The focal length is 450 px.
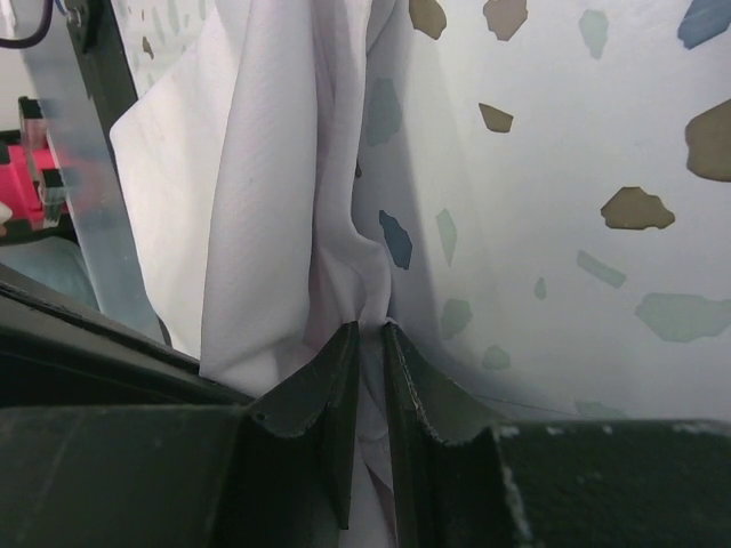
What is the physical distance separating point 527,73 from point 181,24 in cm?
20.1

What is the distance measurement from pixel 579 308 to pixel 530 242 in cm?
1.8

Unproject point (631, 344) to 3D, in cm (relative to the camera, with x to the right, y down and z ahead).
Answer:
(5.2, 1.3, 9.1)

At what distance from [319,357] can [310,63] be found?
7.8 cm

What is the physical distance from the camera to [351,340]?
12.6 cm

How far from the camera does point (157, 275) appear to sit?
206 millimetres

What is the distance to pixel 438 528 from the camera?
57 mm

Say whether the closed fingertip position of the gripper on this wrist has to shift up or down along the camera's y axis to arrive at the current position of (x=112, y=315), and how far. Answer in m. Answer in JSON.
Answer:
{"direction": "down", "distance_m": 0.033}

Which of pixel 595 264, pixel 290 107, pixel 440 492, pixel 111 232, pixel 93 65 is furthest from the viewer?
pixel 111 232

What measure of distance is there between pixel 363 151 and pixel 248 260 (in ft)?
0.17

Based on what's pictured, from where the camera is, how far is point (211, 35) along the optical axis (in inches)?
5.78

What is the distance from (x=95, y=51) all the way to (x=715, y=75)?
16.86 inches

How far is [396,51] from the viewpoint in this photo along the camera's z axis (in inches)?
4.68

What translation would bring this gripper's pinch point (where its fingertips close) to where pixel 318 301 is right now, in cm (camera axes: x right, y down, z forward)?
(-1.7, -1.1, 0.1)

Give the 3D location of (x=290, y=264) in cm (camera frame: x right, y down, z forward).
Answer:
(-2.3, -0.5, 12.6)

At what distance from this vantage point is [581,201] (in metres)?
0.09

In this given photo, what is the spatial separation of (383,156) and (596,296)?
2.82 inches

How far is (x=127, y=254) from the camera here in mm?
454

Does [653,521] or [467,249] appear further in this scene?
[467,249]

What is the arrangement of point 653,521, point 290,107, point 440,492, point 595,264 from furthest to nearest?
point 290,107
point 595,264
point 440,492
point 653,521

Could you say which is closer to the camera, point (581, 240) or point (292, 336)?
point (581, 240)

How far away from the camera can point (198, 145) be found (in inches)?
6.51

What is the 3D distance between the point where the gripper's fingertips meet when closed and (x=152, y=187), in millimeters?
121

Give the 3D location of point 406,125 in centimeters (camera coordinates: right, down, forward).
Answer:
(0.9, -4.3, 12.3)

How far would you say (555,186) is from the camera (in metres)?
0.10

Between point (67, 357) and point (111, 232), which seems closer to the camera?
point (67, 357)

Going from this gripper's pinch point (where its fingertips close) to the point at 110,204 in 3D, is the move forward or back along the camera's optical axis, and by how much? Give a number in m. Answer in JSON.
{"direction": "forward", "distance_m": 0.309}
